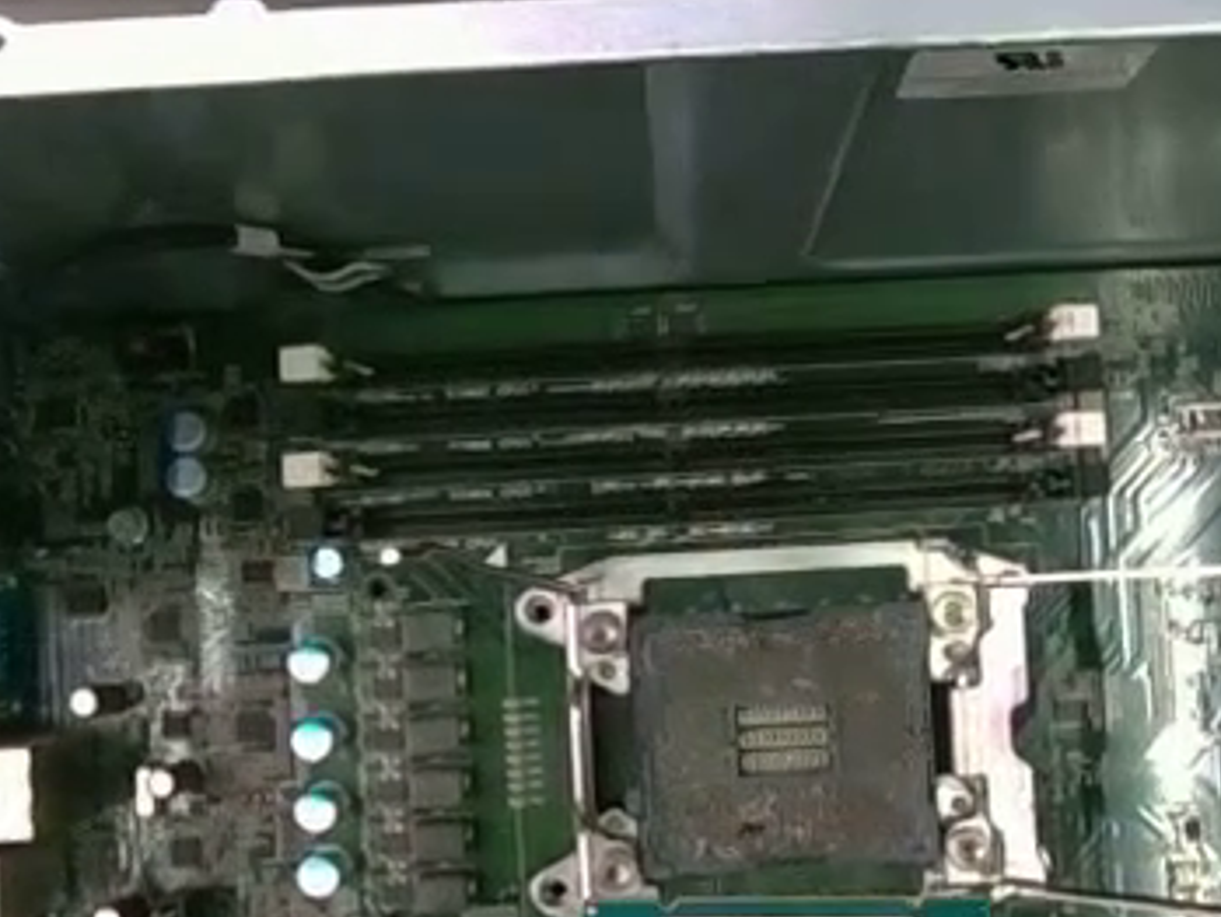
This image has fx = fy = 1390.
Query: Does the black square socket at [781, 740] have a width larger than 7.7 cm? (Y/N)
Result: N
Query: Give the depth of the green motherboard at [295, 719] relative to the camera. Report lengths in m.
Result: 0.275 m
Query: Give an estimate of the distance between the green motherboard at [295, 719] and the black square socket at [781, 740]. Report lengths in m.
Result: 0.097 m
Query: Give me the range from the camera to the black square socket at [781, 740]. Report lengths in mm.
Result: 275 mm
